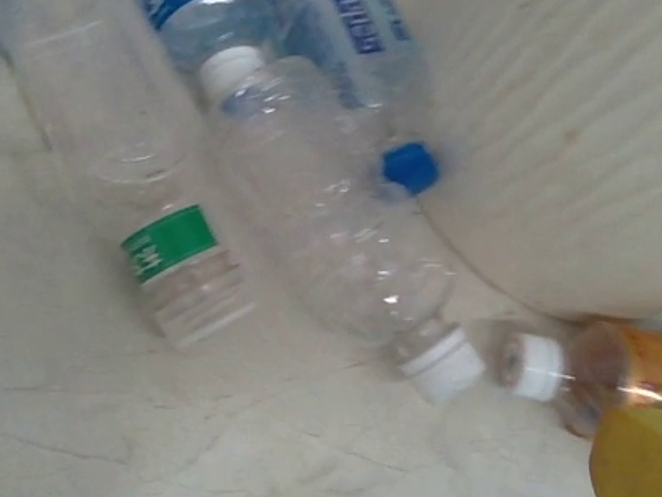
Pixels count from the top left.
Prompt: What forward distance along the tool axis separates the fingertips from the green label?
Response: approx. 15.3 centimetres

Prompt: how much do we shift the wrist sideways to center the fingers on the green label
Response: left by 3.3 centimetres

